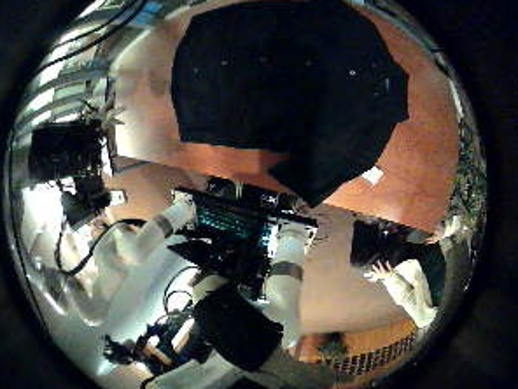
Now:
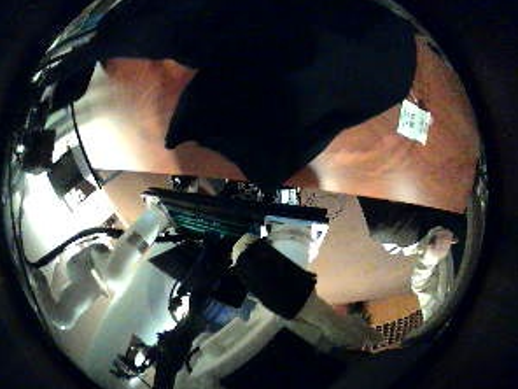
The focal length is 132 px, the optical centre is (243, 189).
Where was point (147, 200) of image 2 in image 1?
[177, 196]
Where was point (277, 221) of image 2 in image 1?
[286, 222]
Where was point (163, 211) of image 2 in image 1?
[191, 207]
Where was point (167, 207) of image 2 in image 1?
[196, 205]
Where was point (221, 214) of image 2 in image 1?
[246, 215]
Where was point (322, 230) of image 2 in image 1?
[314, 231]
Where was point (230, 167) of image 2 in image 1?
[273, 182]
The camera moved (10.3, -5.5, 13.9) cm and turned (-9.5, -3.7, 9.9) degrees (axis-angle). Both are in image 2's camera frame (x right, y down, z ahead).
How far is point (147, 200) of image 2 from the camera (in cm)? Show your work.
Same point in image 1: (177, 196)
Lens distortion: too large to triangulate
Estimated depth ≈ 42.2 cm
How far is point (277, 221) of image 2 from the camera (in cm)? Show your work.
Same point in image 1: (286, 222)
Lens distortion: small
Corrected for the turn = (286, 222) rotated by (9.5, 3.7, -9.9) degrees = (298, 192)
Shift in y = 192 - 221 = -29 px
Pixels from centre = 192 - 189 = 3 px
Depth = (focal length × move down - pixels from centre × move ahead) / shift = (132 × (-5.5) - 3 × 13.9) / (-29) = (-726 - 41.7) / (-29) = -767.7 / (-29) = 26.5 cm
